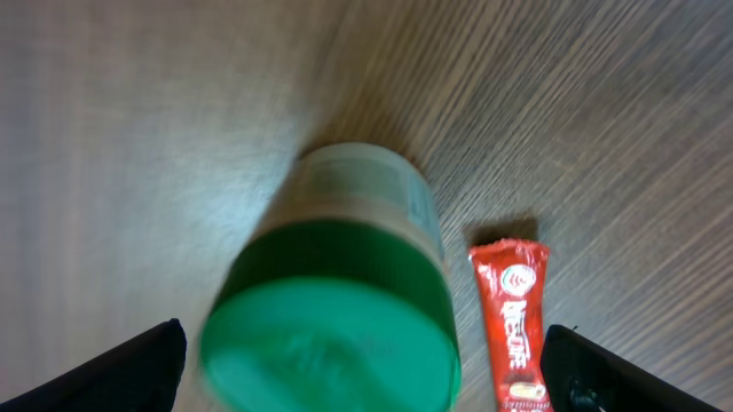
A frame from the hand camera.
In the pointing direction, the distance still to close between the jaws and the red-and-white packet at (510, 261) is 65 mm.
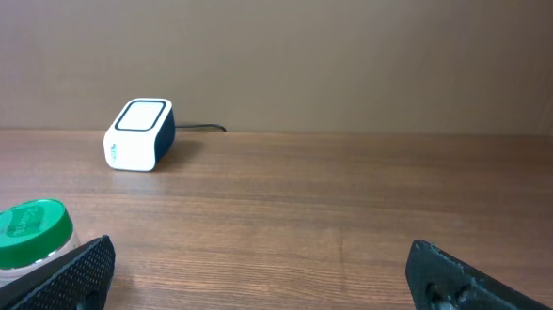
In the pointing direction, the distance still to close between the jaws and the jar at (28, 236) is 122 mm.
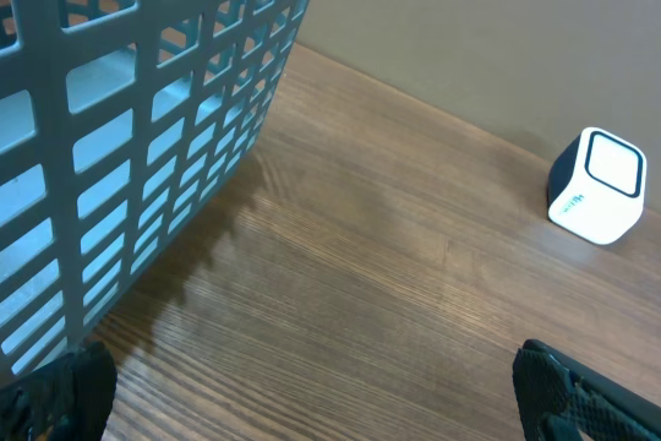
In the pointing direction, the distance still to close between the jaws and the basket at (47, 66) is 23 mm.
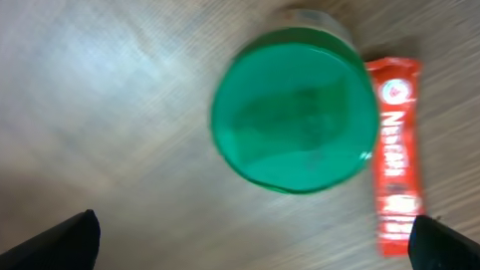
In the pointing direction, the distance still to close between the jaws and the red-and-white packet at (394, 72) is 107 mm.
